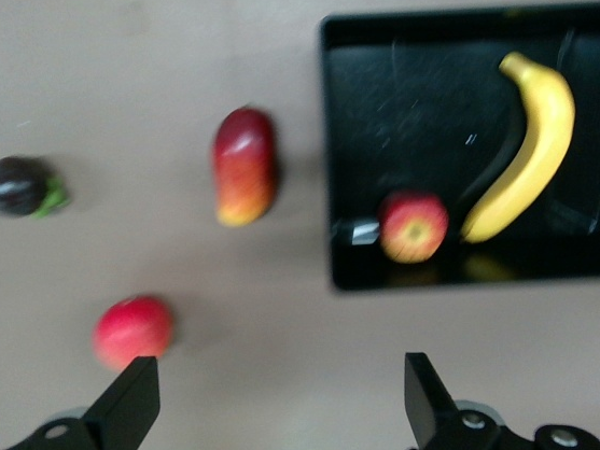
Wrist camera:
**Question:** In a left-right flipped copy of this picture, which side would the curved yellow banana @ (x=545, y=90) be on relative to the small red apple @ (x=413, y=218), right or left?
(a) right (b) left
**Answer:** (b) left

**Question:** Suppose something hits the small red apple @ (x=413, y=218) on the side next to the curved yellow banana @ (x=545, y=90). Does the small red apple @ (x=413, y=218) move left or right in the image?
(a) right (b) left
**Answer:** (b) left

**Question:** Going from the top of the image toward the bottom, which do you get to later: the small red apple @ (x=413, y=218) or the curved yellow banana @ (x=545, y=90)?
(a) the small red apple (b) the curved yellow banana
**Answer:** (a) the small red apple

